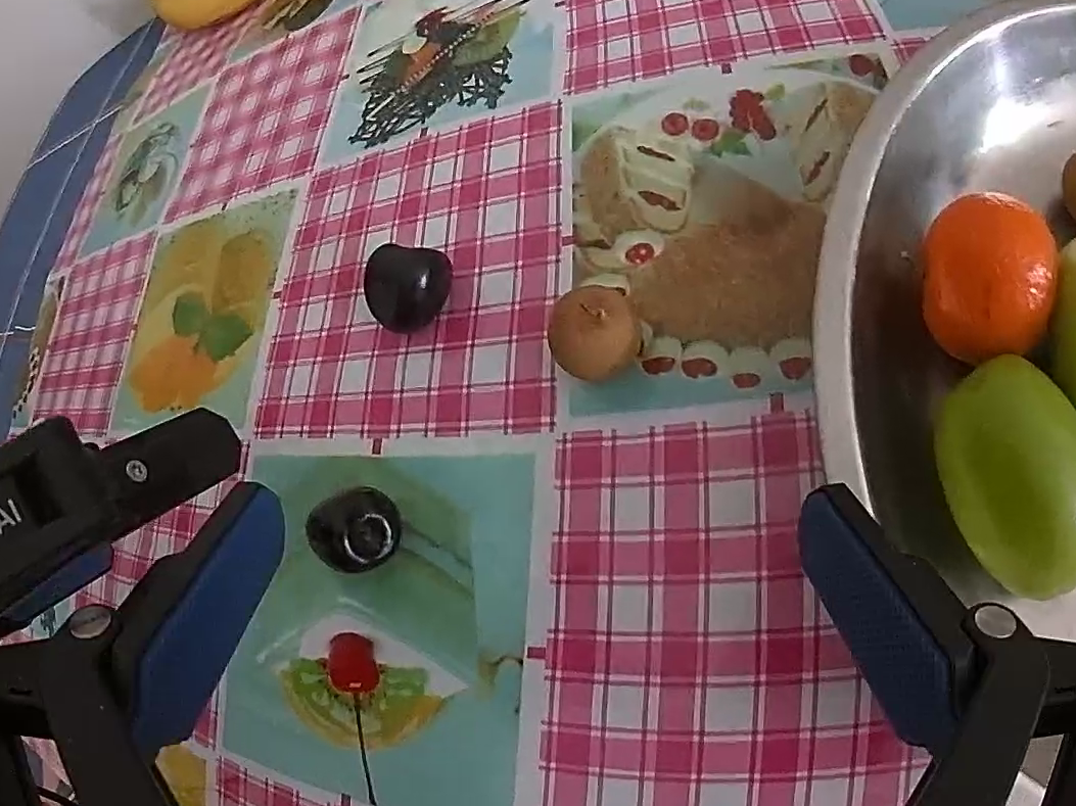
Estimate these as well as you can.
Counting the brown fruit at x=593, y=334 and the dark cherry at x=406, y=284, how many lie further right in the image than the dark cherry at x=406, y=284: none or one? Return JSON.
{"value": "one"}
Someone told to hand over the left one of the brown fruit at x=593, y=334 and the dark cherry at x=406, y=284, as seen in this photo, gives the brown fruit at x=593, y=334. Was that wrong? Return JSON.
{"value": "yes"}
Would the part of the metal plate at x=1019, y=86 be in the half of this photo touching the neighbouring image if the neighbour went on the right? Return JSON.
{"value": "yes"}
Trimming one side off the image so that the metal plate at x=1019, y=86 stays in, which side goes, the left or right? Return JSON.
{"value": "left"}
